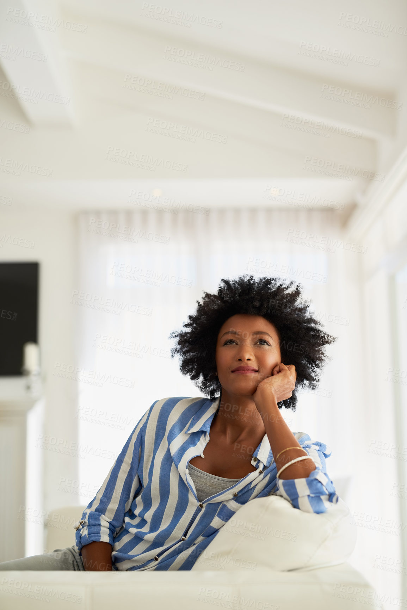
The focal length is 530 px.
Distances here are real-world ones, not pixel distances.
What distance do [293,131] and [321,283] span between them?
117 cm

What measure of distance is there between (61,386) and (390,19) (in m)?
3.08

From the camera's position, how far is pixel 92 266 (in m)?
4.05

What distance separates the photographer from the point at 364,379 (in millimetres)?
3988

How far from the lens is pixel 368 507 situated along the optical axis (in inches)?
148

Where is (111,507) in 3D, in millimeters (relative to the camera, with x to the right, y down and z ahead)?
(-261, 577, 1501)

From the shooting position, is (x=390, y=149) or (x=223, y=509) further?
(x=390, y=149)

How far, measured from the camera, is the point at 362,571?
352 cm

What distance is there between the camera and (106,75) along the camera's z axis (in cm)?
352

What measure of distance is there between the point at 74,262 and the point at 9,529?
75.7 inches

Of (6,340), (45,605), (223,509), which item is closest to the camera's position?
(45,605)

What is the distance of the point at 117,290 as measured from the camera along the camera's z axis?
402 cm

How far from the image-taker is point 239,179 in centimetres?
354

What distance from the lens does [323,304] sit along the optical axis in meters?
4.02

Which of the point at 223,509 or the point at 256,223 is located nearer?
the point at 223,509

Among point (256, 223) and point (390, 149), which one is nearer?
point (390, 149)

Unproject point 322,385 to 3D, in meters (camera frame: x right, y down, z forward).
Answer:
(0.88, 0.60, 3.91)

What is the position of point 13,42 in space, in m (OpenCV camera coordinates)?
(-0.92, -1.28, 2.57)

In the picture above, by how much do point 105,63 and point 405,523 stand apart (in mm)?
3423

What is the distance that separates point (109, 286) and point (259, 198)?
131cm

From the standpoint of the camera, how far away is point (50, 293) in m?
4.05

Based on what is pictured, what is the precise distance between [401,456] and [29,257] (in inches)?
119

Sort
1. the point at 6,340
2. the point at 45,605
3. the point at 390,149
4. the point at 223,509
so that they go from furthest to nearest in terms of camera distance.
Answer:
the point at 6,340 > the point at 390,149 > the point at 223,509 > the point at 45,605
